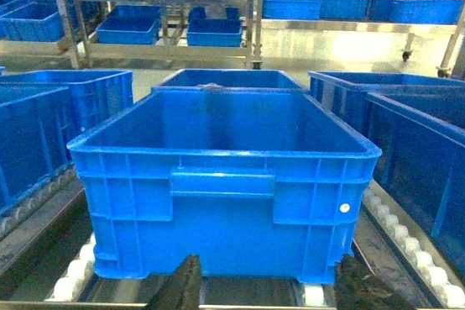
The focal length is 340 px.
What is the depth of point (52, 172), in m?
0.691
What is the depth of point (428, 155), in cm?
50.8
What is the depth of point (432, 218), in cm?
50.1
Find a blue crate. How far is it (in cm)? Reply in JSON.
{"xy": [258, 180], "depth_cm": 32.6}
